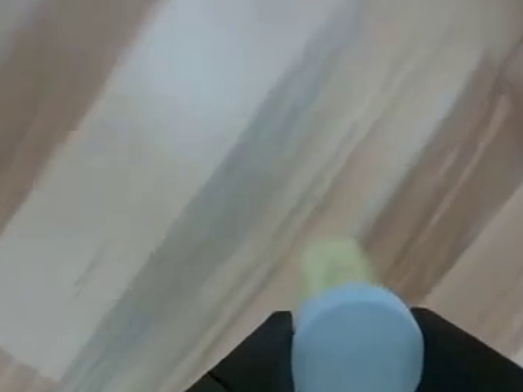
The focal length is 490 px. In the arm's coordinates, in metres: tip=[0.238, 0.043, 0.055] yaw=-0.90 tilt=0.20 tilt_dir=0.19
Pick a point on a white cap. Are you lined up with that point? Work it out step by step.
White cap: pixel (359, 341)
Where the gripper would land: (346, 334)
Gap right in the picture ≈ -0.001 m
Gap up in the picture ≈ 0.006 m
Picture right, in the arm's axes = (cos(yaw), sin(yaw)) = (cos(-0.90), sin(-0.90)) = (0.622, -0.783)
Picture up, in the arm's axes = (-sin(yaw), cos(yaw)) = (0.783, 0.622)
Move = gap right × picture right + gap up × picture up = -0.001 × (0.622, -0.783) + 0.006 × (0.783, 0.622) = (0.004, 0.005) m
Goal = tip + move = (0.238, 0.043) + (0.004, 0.005) = (0.242, 0.048) m
Length of the move = √(0.004² + 0.005²) = 0.006 m
Lined up (within 0.02 m)? 0.006 < 0.02, so yes
